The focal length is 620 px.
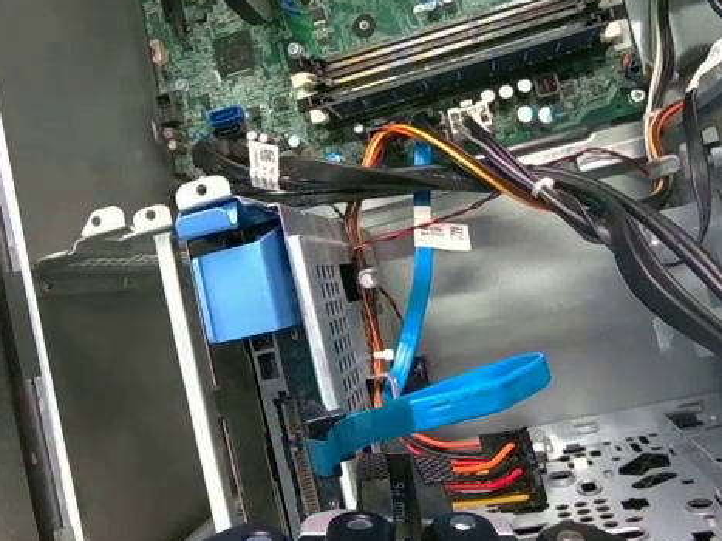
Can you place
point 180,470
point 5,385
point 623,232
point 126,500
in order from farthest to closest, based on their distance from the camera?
point 180,470
point 126,500
point 623,232
point 5,385

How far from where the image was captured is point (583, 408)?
1.024 ft

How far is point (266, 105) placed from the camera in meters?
0.32

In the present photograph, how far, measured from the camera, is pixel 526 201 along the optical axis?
0.818 feet

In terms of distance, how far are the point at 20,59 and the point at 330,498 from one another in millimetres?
181

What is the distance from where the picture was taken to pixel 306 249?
0.20 metres

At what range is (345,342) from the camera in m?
0.22

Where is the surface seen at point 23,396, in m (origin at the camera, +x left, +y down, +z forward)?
(0.099, 0.037, 0.180)

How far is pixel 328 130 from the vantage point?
0.32 metres

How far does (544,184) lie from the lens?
9.42 inches

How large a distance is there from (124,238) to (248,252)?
0.159 feet

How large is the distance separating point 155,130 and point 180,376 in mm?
128

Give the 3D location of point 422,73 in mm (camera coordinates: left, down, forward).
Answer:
(-29, -92, 283)

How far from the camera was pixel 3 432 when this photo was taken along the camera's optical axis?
17.7 centimetres

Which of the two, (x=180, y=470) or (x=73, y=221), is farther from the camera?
(x=180, y=470)

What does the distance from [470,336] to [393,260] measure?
0.06 meters

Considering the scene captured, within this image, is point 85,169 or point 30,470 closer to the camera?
point 30,470

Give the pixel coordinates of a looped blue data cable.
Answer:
[444, 404]
